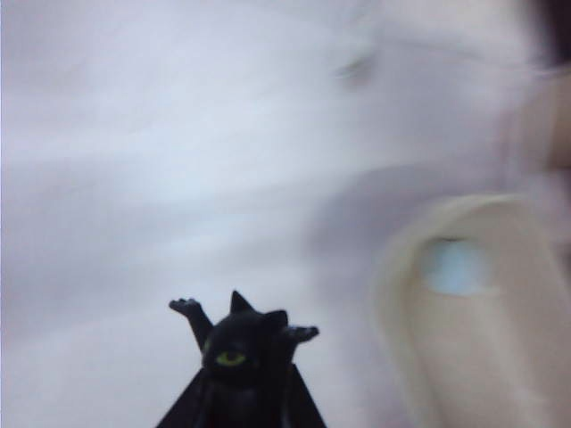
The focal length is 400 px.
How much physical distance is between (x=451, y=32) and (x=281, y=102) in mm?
130

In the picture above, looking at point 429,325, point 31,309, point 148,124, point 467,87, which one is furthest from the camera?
point 467,87

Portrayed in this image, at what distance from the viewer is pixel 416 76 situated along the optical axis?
0.821 ft

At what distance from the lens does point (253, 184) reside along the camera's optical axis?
8.26 inches

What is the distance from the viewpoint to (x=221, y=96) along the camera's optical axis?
0.211 meters

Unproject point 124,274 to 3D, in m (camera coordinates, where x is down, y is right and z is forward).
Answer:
(0.028, -0.076, 0.185)

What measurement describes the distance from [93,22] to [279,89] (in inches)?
3.78

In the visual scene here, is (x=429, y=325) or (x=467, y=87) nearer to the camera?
(x=429, y=325)

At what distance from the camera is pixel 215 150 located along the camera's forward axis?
20.6 centimetres

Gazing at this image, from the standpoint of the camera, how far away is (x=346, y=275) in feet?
0.716

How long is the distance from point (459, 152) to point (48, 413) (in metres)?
0.252

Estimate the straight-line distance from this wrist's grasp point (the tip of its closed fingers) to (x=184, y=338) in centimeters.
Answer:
10.4

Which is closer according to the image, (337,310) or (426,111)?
(337,310)

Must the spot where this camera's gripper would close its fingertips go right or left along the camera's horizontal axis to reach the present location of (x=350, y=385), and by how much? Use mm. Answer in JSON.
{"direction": "right", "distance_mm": 40}

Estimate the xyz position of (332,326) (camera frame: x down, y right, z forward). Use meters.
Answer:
(0.059, 0.022, 0.212)

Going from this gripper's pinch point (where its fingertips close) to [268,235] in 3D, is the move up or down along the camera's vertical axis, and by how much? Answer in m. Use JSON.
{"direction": "up", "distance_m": 0.025}

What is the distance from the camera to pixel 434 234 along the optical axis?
23.1 centimetres

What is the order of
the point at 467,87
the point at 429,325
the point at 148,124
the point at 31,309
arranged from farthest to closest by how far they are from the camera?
the point at 467,87 → the point at 429,325 → the point at 148,124 → the point at 31,309

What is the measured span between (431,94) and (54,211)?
217 mm

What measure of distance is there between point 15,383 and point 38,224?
0.067 metres

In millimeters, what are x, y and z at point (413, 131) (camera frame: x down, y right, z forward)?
(-49, 74, 244)

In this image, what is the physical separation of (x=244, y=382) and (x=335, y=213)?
0.461 feet

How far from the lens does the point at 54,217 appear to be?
180mm

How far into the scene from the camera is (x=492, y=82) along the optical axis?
268 mm

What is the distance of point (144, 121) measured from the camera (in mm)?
198

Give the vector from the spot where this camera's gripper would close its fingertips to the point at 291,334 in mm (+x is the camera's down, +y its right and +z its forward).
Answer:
(-7, 9, 4)
